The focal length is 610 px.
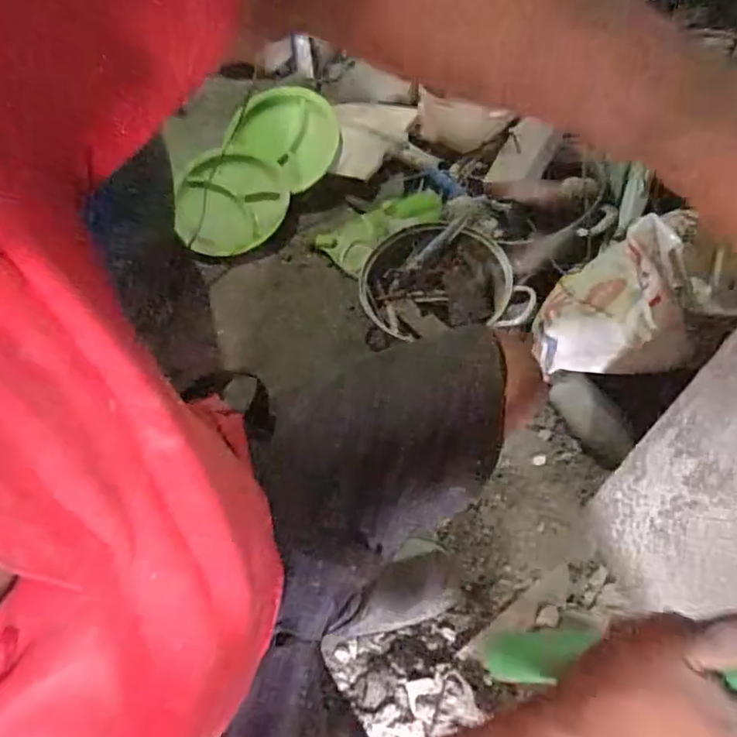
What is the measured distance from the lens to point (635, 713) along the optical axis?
31.5 centimetres

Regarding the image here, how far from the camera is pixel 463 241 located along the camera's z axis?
36.78 inches

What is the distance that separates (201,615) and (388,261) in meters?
0.708

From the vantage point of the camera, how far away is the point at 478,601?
78.8 cm

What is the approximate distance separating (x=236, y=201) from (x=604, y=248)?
69.9 cm

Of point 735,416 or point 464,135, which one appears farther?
point 464,135

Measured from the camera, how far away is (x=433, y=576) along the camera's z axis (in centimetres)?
77.3

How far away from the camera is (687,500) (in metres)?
0.615

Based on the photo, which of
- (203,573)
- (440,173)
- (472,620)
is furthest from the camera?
(440,173)

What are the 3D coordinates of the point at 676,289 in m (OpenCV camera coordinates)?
(0.342, -0.087, 0.674)

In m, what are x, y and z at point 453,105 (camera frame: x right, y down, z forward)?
(0.157, -0.488, 1.124)

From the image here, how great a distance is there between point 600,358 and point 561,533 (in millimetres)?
244

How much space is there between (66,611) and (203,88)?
1.284 m

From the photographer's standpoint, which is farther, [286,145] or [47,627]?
[286,145]

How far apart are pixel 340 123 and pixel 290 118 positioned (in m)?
0.101

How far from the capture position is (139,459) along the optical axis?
306 mm

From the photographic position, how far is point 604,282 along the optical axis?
2.745 ft

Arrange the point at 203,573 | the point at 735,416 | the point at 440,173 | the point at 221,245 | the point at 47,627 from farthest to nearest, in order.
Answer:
the point at 221,245 > the point at 440,173 > the point at 735,416 > the point at 203,573 > the point at 47,627

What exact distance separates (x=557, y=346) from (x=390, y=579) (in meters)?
0.401

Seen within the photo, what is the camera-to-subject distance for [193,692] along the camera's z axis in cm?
34.5

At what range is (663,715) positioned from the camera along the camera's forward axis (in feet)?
1.028

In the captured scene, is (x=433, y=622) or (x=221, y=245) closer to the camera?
(x=433, y=622)

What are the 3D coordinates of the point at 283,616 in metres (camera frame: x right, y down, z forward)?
(-0.069, 0.203, 0.495)
